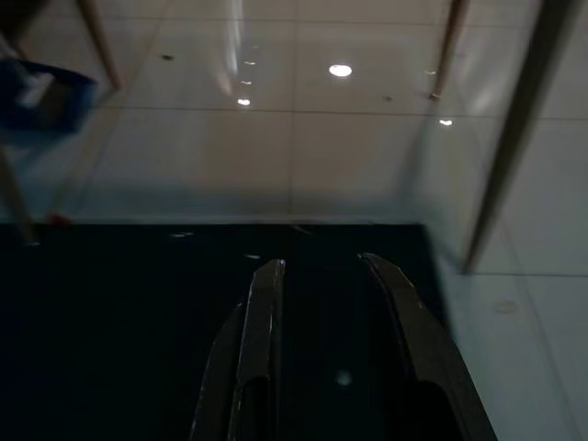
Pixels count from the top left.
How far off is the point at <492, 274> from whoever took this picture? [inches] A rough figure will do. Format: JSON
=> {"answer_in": 36}
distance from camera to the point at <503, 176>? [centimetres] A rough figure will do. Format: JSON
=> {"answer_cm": 68}
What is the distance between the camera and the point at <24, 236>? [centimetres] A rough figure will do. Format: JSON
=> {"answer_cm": 91}
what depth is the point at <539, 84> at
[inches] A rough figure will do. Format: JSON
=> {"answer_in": 22}
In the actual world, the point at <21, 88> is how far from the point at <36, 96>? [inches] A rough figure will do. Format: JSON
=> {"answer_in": 2}
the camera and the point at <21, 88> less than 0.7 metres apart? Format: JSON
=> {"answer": false}
